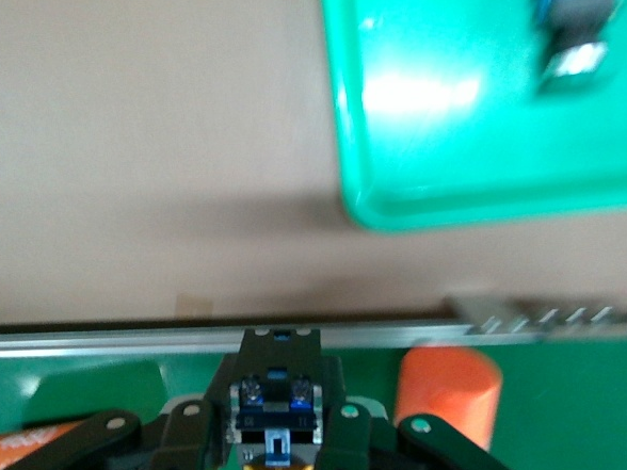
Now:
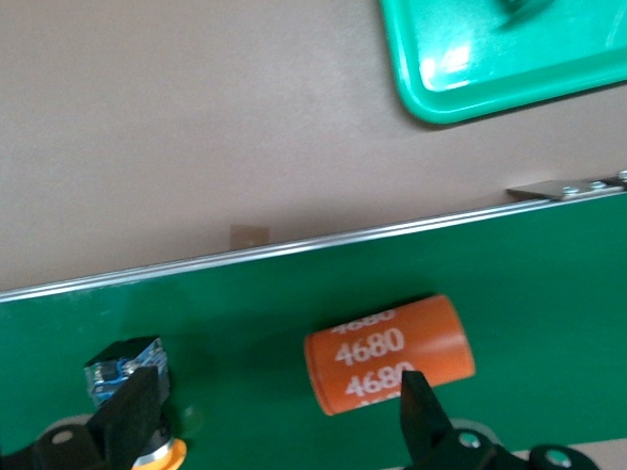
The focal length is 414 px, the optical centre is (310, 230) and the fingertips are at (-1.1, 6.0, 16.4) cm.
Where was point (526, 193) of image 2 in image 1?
[458, 308]
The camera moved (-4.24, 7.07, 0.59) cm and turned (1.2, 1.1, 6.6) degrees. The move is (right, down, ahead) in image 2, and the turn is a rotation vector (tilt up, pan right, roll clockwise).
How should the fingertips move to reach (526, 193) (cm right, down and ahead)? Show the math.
Same point in image 1: (458, 308)
Lens distortion: small
Without the rotation = (458, 308) rotated by (-1.2, -1.1, -6.6) degrees = (458, 299)
Parallax in y = 299 - 193 = 106 px
Pixels from centre = 299 - 230 = 69 px
Depth = (focal length * move down - pixels from centre * move ahead) / parallax = (414 * 7.07 - 69 * 0.59) / 106 = (2926.98 - 40.71) / 106 = 2886.27 / 106 = 27.2 cm
Right of the camera = (x - centre x) * depth / focal length = (526 - 310) * 27.2 / 414 = 14.2 cm
Down from the camera = (y - centre y) * depth / focal length = (193 - 230) * 27.2 / 414 = -2.4 cm
From the fingertips = (right, down, depth) - fingertips = (14.2, -2.4, 27.2) - (-1.1, 6.0, 16.4) = (15.3, -8.4, 10.8) cm
Between the fingers? no
